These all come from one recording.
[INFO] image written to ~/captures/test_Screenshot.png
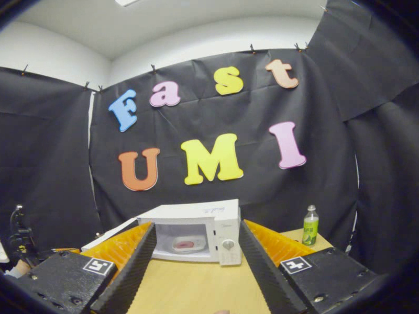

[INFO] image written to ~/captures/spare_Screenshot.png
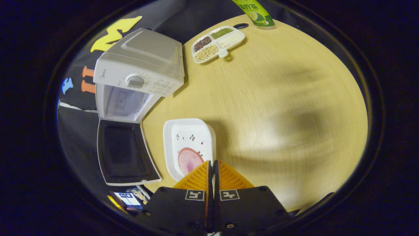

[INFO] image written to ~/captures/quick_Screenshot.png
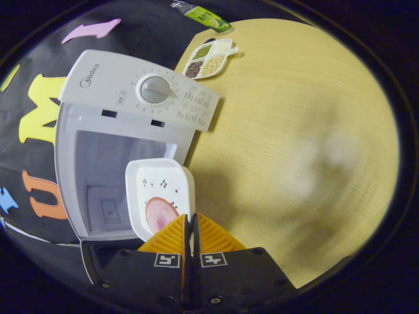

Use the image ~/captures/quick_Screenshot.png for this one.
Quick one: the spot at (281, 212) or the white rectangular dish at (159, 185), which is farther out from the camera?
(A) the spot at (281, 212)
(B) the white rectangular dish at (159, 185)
B
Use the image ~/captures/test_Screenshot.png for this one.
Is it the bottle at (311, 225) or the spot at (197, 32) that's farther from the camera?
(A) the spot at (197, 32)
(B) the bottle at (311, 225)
A
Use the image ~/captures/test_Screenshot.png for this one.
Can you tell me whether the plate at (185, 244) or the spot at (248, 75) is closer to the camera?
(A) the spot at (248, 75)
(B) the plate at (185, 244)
B
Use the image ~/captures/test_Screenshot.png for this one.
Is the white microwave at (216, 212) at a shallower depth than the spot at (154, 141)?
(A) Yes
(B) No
A
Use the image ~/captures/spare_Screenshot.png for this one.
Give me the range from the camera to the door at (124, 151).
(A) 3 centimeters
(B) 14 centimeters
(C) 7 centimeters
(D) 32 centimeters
D
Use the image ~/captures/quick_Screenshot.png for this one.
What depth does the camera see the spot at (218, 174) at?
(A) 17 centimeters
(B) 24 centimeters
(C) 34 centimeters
B
